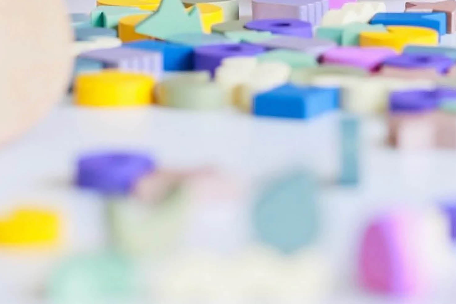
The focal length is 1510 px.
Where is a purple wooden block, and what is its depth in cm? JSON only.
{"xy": [128, 59], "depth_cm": 57.5}
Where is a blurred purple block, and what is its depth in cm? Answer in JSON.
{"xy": [290, 7], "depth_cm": 69.3}
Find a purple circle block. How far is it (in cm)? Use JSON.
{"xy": [112, 172], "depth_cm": 45.1}
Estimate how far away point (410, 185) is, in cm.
45.6
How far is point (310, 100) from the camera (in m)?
0.522
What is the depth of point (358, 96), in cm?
53.4
